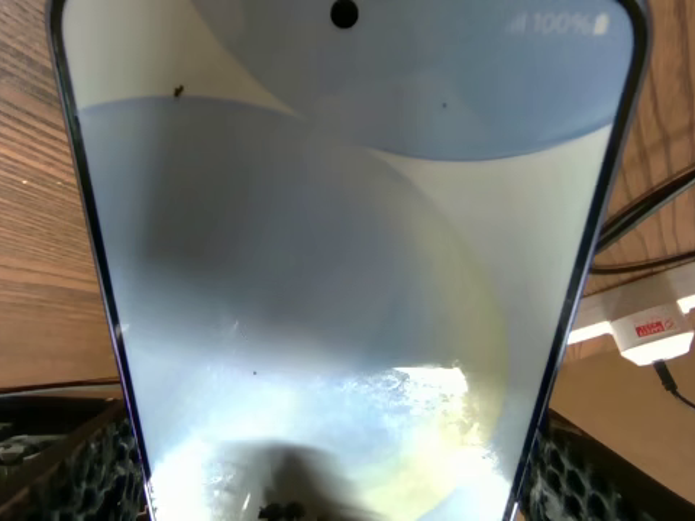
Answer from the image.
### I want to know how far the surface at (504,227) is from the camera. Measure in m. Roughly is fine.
Approx. 0.07 m

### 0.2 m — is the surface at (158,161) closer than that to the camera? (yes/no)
Yes

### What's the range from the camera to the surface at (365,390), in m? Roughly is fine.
Approx. 0.08 m

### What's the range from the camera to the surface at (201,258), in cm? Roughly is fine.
Approx. 7 cm

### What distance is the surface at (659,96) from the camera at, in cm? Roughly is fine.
Approx. 16 cm

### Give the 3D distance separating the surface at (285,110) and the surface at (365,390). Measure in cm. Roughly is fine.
Approx. 5 cm

